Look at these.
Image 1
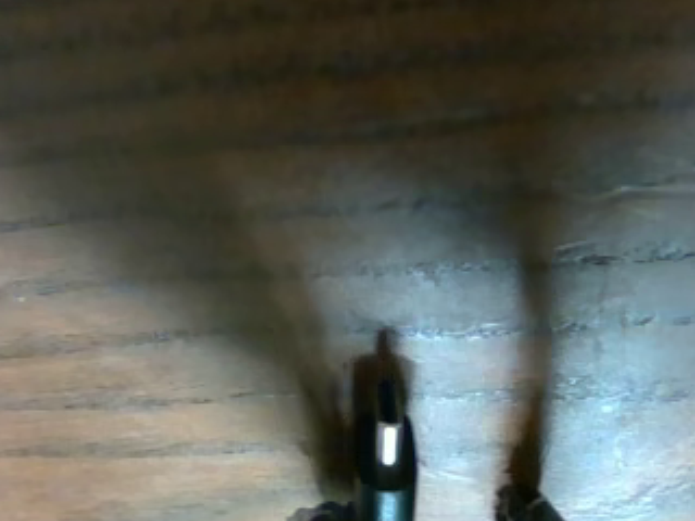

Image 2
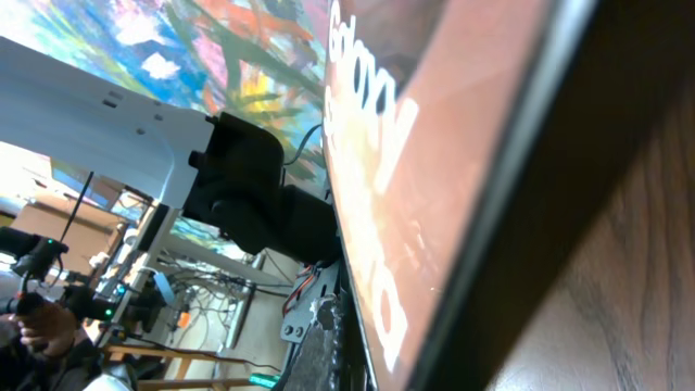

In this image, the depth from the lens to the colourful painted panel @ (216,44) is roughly 0.976 metres.
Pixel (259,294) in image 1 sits 0.068 metres from the camera.
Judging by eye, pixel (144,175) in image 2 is 0.241 metres from the camera.
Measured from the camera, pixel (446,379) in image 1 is 0.075 metres away.
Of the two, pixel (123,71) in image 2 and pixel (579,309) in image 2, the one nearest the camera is pixel (579,309) in image 2.
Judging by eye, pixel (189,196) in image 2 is 0.253 metres from the camera.
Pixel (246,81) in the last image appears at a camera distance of 1.089 metres.
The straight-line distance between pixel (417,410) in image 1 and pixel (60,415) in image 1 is 0.042 metres.
